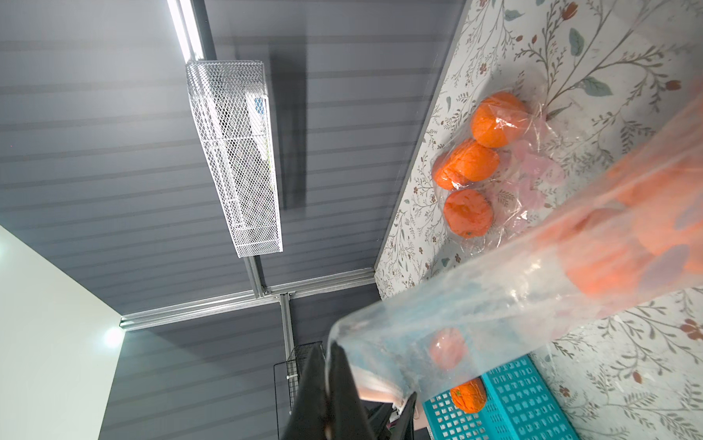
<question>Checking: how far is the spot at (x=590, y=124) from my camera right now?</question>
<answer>0.315m</answer>
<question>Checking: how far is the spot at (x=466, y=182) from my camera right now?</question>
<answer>0.444m</answer>
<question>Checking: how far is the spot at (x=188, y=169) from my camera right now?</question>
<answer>0.532m</answer>
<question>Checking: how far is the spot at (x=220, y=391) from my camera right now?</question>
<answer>0.805m</answer>
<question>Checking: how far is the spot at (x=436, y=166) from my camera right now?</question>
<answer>0.490m</answer>
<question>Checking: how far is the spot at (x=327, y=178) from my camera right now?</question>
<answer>0.686m</answer>
